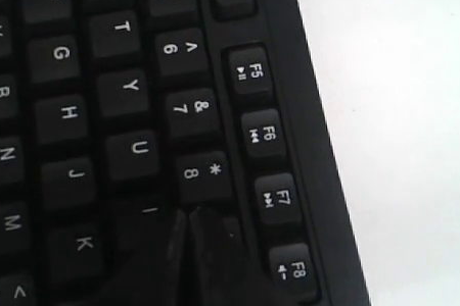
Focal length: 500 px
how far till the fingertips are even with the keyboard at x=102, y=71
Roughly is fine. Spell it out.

five centimetres

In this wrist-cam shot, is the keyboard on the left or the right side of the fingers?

left

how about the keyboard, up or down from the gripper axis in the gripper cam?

up

